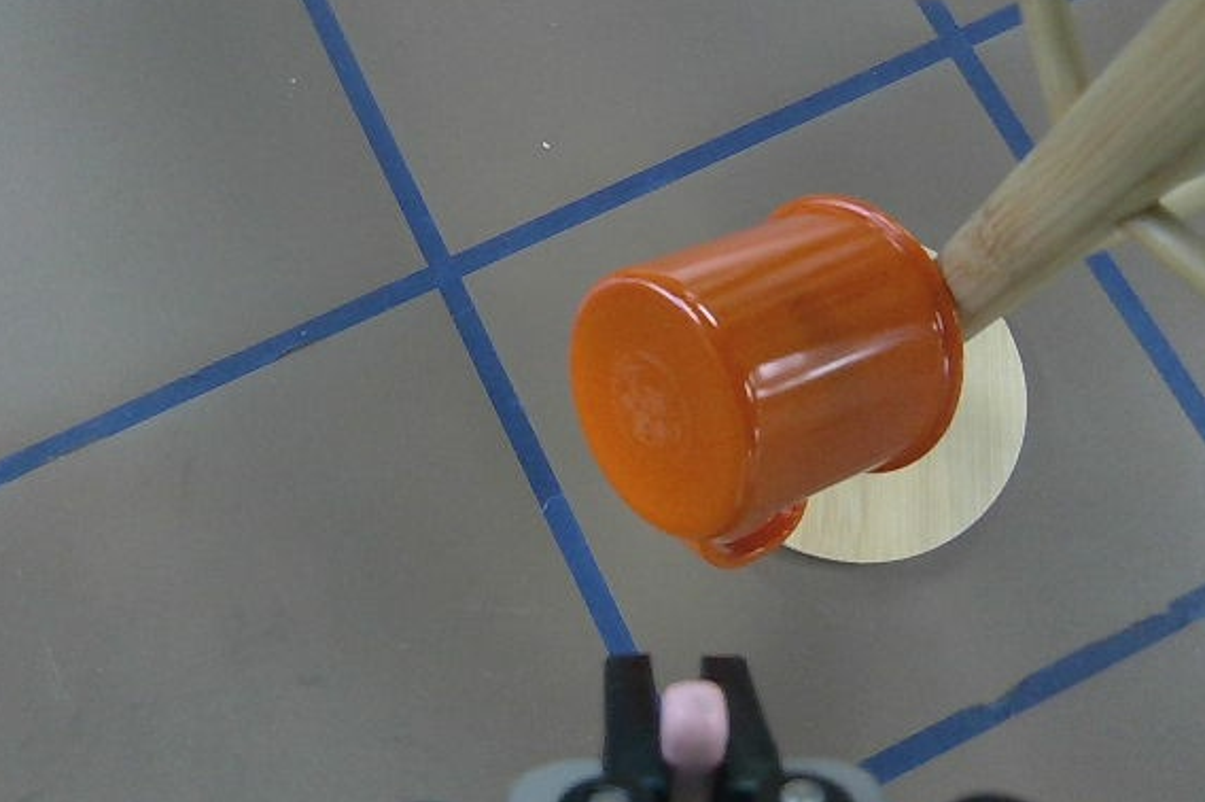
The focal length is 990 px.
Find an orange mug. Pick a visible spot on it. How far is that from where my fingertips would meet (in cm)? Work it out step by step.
Where the fingertips would meet: at (675, 718), depth ≈ 16.0 cm
Orange mug: at (764, 363), depth ≈ 20.8 cm
Forward = object depth - fingertip depth = 20.8 - 16.0 = 4.8 cm
Right of the fingertips ≈ 2.2 cm
Down from the fingertips ≈ -5.7 cm
Straight-line distance = √(forward² + right² + down²) = √(4.8² + 2.2² + (-5.7)²) = 7.8 cm
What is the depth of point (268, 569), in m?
0.370
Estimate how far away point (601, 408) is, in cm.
24.2
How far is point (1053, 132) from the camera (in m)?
0.172
